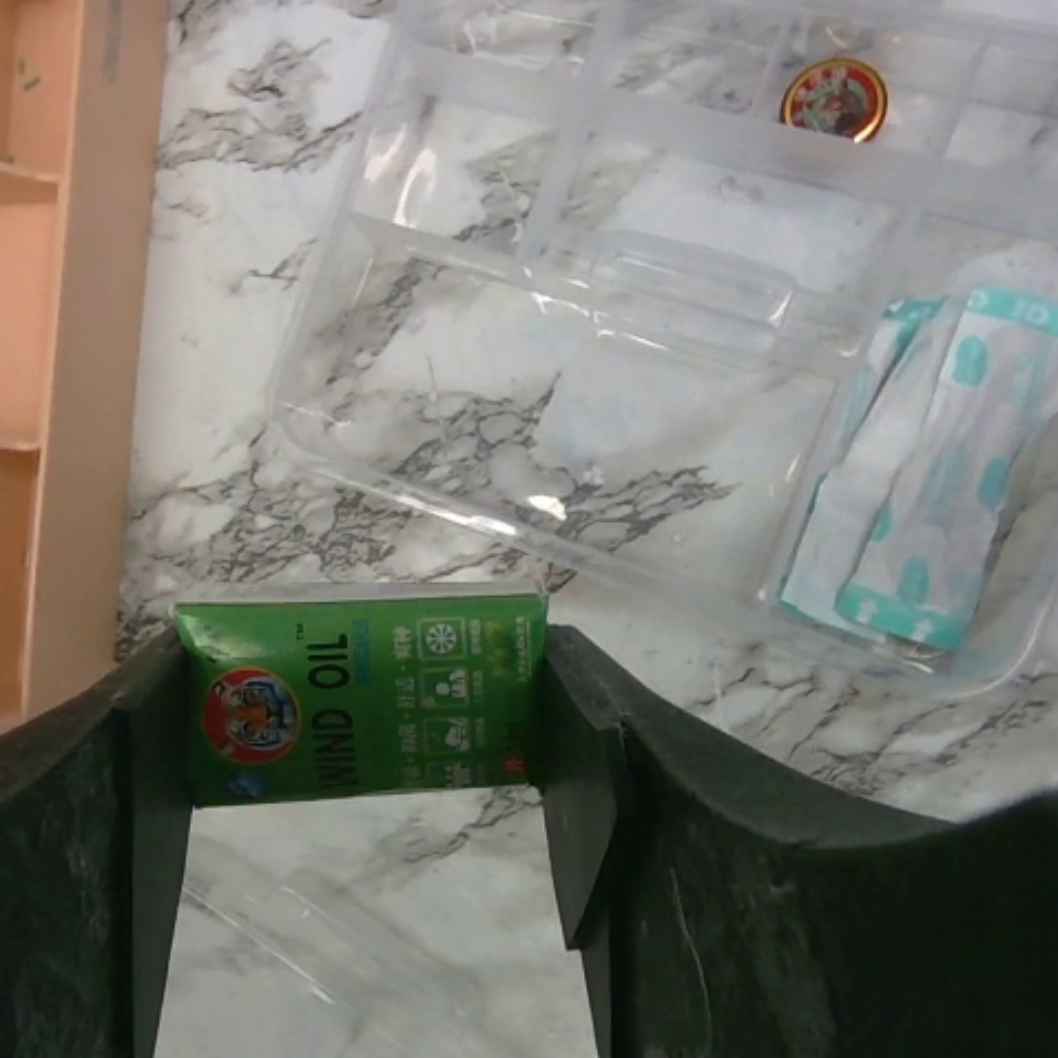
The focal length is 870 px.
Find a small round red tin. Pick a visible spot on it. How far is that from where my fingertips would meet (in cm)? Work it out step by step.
Where the fingertips would meet: pixel (371, 642), depth: about 14.9 cm
Small round red tin: pixel (839, 94), depth: about 22.5 cm
Forward = object depth - fingertip depth = 22.5 - 14.9 = 7.6 cm
Right of the fingertips: about 11.9 cm
Down from the fingertips: about -13.3 cm
Total distance = sqrt(forward^2 + right^2 + down^2) = sqrt(7.6^2 + 11.9^2 + (-13.3)^2) = 19.4 cm
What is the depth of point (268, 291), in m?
0.281
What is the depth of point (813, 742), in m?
0.233
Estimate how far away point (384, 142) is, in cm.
27.0
